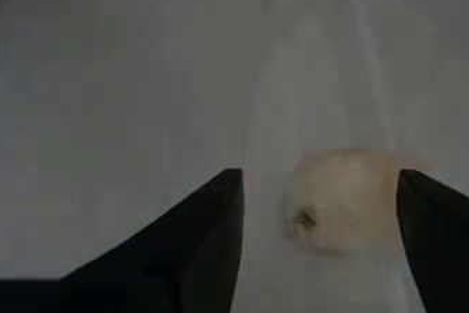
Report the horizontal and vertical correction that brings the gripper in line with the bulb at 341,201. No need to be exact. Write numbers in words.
one inch to the right and two inches down
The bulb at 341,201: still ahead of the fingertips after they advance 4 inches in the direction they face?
no
